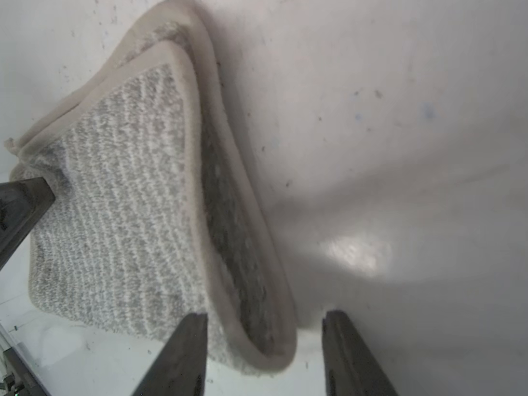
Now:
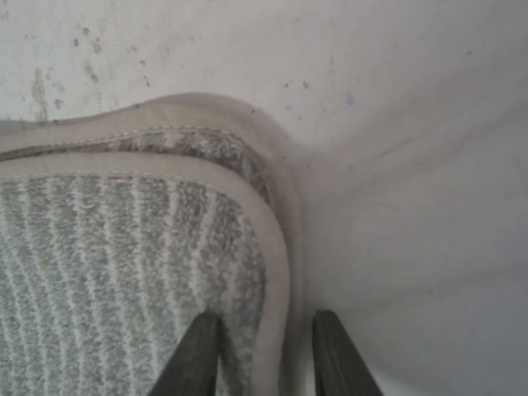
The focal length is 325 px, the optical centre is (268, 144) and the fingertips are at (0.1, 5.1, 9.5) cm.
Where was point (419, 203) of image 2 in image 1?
[510, 242]
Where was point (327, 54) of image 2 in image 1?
[404, 61]
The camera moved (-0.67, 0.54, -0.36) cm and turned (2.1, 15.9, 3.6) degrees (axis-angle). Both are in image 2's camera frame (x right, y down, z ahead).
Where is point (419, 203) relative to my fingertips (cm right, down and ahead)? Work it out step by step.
Same point in image 1: (510, 242)
Lens distortion: small
Corrected for the turn = (510, 242) rotated by (-2.1, -15.9, -3.6) degrees = (398, 229)
Disparity in y = 229 − 203 = 26 px
Pixels from centre = 229 − 144 = 85 px
Depth = (focal length × move down − pixels from centre × move ahead) ÷ disparity = (325 × 0.54 − 85 × (-0.36)) ÷ 26 = (175.5 − (-30.6)) ÷ 26 = 206.1 ÷ 26 = 7.9 cm
Right of the camera = (x − centre x) × depth ÷ focal length = (419 − 268) × 7.9 ÷ 325 = 3.7 cm
Down from the camera = (y − centre y) × depth ÷ focal length = (203 − 144) × 7.9 ÷ 325 = 1.4 cm
From the fingertips = (right, down, depth) − fingertips = (3.7, 1.4, 7.9) − (0.1, 5.1, 9.5) = (3.6, -3.7, -1.6) cm
Between the fingers? no
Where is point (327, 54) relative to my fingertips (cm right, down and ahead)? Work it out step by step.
Same point in image 1: (404, 61)
Lens distortion: small
Corrected for the turn = (404, 61) rotated by (-2.1, -15.9, -3.6) degrees = (302, 74)
Disparity in x = 302 − 327 = -25 px
Pixels from centre = 302 − 268 = 34 px
Depth = (focal length × move right − pixels from centre × move ahead) ÷ disparity = (325 × (-0.67) − 34 × (-0.36)) ÷ (-25) = (-217.75 − (-12.24)) ÷ (-25) = -205.51 ÷ (-25) = 8.2 cm
Right of the camera ≈ 1.5 cm
Down from the camera ≈ -2.1 cm
From the fingertips = (right, down, depth) − fingertips = (1.5, -2.1, 8.2) − (0.1, 5.1, 9.5) = (1.4, -7.2, -1.3) cm
Between the fingers? no
